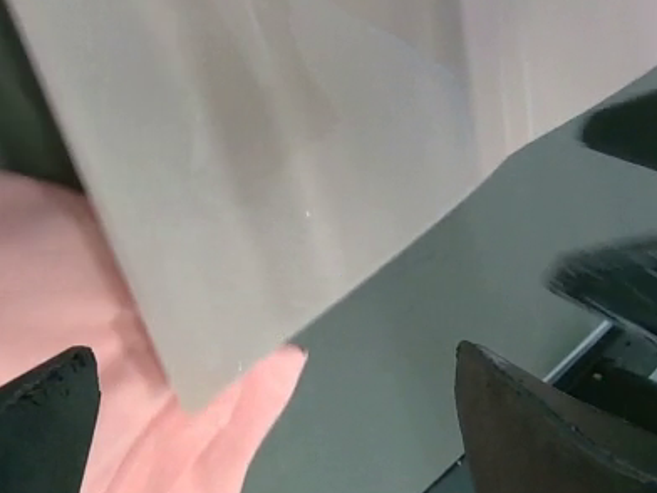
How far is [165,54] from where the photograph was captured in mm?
229

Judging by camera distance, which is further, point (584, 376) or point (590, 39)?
point (584, 376)

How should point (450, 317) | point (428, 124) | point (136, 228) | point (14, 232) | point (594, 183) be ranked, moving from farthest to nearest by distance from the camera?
point (594, 183), point (450, 317), point (428, 124), point (136, 228), point (14, 232)

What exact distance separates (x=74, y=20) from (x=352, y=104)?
12.6cm

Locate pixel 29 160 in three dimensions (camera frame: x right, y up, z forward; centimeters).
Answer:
(-9.8, 2.8, 20.7)

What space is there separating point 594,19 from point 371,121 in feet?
0.583

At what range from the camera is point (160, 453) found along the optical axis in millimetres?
248

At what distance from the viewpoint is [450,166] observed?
0.341 m

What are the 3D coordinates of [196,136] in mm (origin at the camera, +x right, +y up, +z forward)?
(-49, 41, 242)

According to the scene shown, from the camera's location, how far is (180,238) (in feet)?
0.771

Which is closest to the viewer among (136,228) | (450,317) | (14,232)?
(14,232)

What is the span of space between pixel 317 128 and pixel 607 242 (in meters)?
0.273

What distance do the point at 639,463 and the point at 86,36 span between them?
195 millimetres

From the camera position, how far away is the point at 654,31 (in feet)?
1.441

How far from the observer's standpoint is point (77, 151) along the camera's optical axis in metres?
0.202

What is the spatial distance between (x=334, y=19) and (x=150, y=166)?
10.4 centimetres

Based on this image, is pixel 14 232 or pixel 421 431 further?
pixel 421 431

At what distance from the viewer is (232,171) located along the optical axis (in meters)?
0.257

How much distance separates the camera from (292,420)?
31.1 cm

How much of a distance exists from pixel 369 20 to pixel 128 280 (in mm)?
153

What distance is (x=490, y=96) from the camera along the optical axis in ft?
1.145

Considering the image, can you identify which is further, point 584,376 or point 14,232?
point 584,376

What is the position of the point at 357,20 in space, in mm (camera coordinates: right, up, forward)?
(12, 95, 282)
